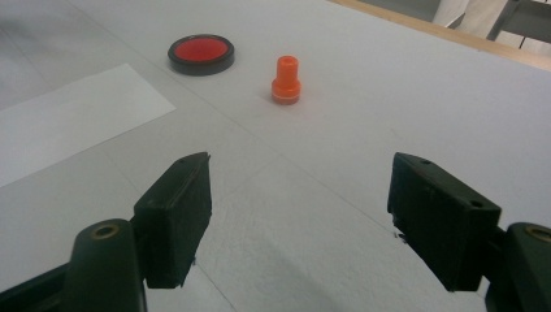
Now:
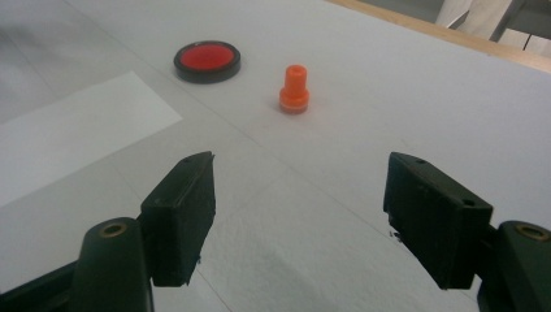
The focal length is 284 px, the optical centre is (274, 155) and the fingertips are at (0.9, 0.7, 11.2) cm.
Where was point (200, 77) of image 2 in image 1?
[194, 69]
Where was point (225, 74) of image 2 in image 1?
[219, 67]
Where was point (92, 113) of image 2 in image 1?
[86, 103]
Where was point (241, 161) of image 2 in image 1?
[232, 149]
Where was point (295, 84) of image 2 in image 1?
[287, 74]
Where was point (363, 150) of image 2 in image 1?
[354, 139]
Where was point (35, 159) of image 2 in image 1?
[27, 146]
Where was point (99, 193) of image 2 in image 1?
[91, 178]
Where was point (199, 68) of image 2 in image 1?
[193, 60]
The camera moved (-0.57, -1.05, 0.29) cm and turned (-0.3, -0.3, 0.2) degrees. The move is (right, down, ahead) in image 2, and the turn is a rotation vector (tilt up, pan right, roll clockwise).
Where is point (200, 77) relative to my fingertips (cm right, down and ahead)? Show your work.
Same point in image 1: (194, 69)
Lens distortion: small
Corrected for the turn = (194, 69) rotated by (0.3, 0.3, -0.2) degrees = (195, 68)
Disparity in y = 68 - 77 = -9 px, too small to triangulate
Depth ~ 27.4 cm
Right of the camera = (x - centre x) * depth / focal length = (200 - 274) * 27.4 / 284 = -7.1 cm
Down from the camera = (y - centre y) * depth / focal length = (77 - 155) * 27.4 / 284 = -7.5 cm
From the fingertips = (right, down, depth) - fingertips = (-7.1, -7.5, 27.4) - (0.9, 0.7, 11.2) = (-8.0, -8.2, 16.2) cm
Is that point where the fingertips would close? no
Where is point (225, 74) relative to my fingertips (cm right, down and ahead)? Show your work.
Same point in image 1: (219, 67)
Lens distortion: small
Corrected for the turn = (219, 67) rotated by (0.3, 0.3, -0.2) degrees = (220, 66)
Disparity in y = 66 - 74 = -8 px, too small to triangulate
Depth ~ 28.1 cm
Right of the camera = (x - centre x) * depth / focal length = (225 - 274) * 28.1 / 284 = -4.8 cm
Down from the camera = (y - centre y) * depth / focal length = (74 - 155) * 28.1 / 284 = -8.0 cm
From the fingertips = (right, down, depth) - fingertips = (-4.8, -8.0, 28.1) - (0.9, 0.7, 11.2) = (-5.7, -8.7, 16.9) cm
Is that point where the fingertips would close? no
